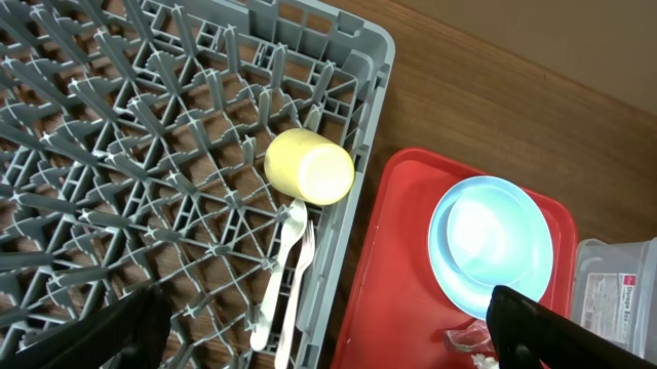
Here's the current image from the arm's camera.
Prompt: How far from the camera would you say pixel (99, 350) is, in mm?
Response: 68 mm

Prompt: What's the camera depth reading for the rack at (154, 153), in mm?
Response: 364 mm

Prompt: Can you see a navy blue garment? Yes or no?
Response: No

